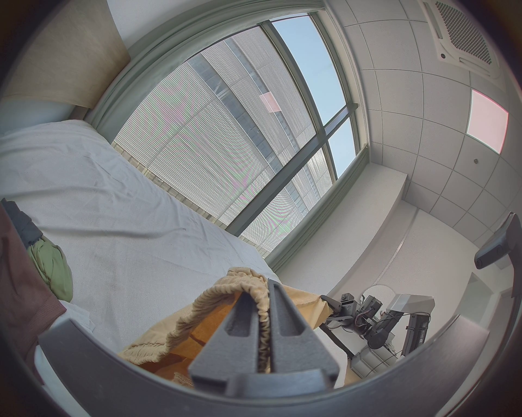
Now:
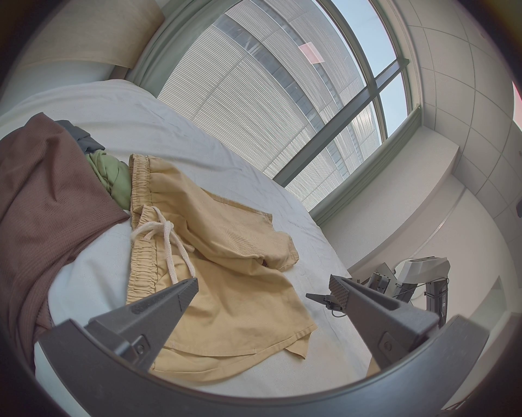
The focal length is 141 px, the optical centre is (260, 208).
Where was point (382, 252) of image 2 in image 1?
[347, 283]
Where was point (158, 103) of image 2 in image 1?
[110, 151]
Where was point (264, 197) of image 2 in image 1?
[207, 259]
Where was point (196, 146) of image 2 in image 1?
[137, 208]
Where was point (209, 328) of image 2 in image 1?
out of view
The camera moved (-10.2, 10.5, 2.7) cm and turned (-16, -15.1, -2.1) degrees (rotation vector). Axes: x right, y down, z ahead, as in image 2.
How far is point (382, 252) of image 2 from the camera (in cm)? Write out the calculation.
In image 1: (347, 283)
Lens distortion: too large to triangulate
Depth by eye ≈ 191.1 cm
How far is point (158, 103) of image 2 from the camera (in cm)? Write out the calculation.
In image 1: (110, 151)
Lens distortion: too large to triangulate
Depth by eye ≈ 58.4 cm
